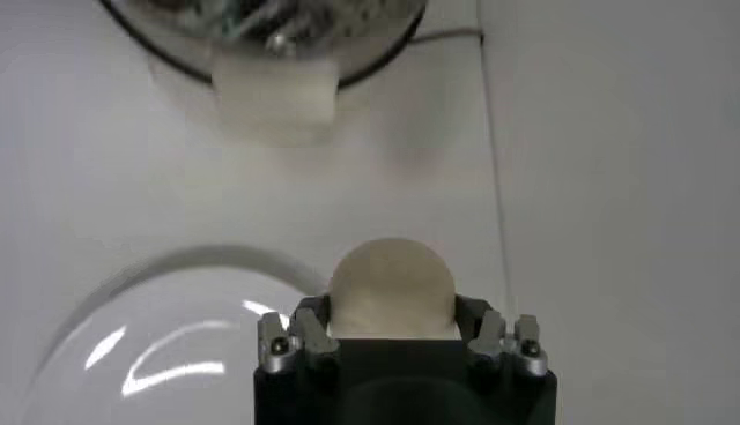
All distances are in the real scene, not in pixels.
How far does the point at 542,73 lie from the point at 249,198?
1.191 ft

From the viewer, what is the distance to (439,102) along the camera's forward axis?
1.654ft

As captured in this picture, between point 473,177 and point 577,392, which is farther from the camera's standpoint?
point 473,177

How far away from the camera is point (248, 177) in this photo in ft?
1.426

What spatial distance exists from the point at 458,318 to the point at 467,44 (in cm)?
43.7

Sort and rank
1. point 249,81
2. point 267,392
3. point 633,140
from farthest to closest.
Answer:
point 633,140 → point 249,81 → point 267,392

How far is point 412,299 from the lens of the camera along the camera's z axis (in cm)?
21.3

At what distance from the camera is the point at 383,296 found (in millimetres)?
213

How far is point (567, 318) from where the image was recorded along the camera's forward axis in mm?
392

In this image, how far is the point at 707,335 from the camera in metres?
0.264

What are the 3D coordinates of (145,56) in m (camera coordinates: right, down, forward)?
(-0.260, -0.179, 0.425)

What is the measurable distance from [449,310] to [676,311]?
0.199 meters

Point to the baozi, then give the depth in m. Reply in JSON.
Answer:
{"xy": [392, 289], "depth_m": 0.215}

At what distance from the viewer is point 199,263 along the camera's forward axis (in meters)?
0.410

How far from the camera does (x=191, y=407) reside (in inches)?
15.25

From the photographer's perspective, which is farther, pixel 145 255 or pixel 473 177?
pixel 473 177

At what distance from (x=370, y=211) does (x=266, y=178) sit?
5.08 inches

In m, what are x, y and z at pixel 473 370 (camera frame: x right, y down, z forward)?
(0.038, 0.060, 0.146)
